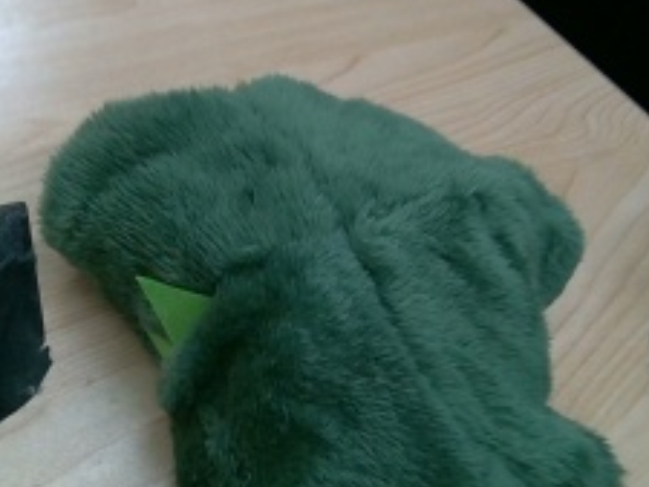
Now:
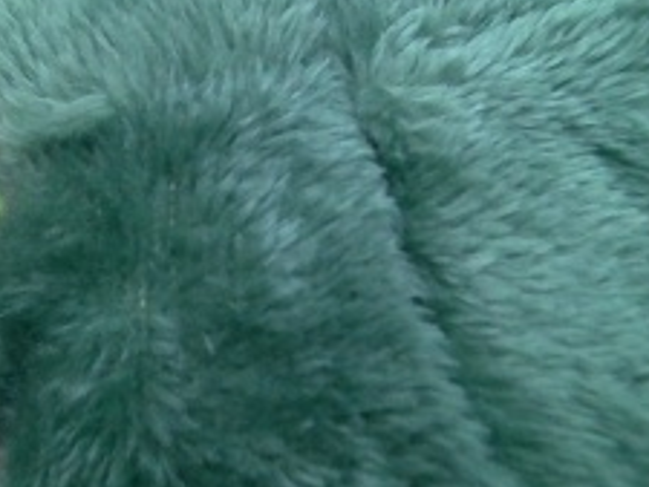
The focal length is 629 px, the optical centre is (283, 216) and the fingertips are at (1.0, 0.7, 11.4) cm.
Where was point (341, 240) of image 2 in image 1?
[359, 298]
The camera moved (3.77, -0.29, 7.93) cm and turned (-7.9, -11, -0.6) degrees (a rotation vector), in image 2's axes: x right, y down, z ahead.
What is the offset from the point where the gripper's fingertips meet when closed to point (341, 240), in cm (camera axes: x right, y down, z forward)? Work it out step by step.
Same point in image 1: (359, 298)
Lens distortion: small
Corrected for the turn = (359, 298) rotated by (7.9, 11, 0.6) degrees = (485, 214)
Parallax in x = 485 - 341 = 144 px
Pixels from centre = 485 - 283 = 202 px
Depth = (focal length · move right - pixels from centre · move ahead) / parallax = (629 · 3.77 - 202 · 7.93) / 144 = (2371.33 - 1601.86) / 144 = 769.47 / 144 = 5.3 cm
Right of the camera = (x - centre x) · depth / focal length = (341 - 283) · 5.3 / 629 = 0.5 cm
Down from the camera = (y - centre y) · depth / focal length = (240 - 216) · 5.3 / 629 = 0.2 cm
Offset = (right, down, depth) - fingertips = (0.5, 0.2, 5.3) - (1.0, 0.7, 11.4) = (-0.5, -0.5, -6.1) cm
Between the fingers? no
